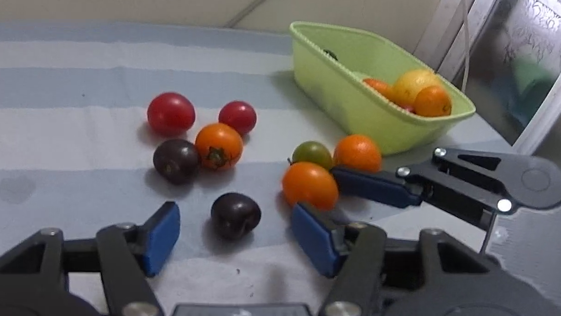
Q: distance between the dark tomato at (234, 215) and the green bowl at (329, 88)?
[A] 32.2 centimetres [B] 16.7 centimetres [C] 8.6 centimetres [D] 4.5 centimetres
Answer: [B]
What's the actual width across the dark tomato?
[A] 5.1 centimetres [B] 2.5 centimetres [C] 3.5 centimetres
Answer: [B]
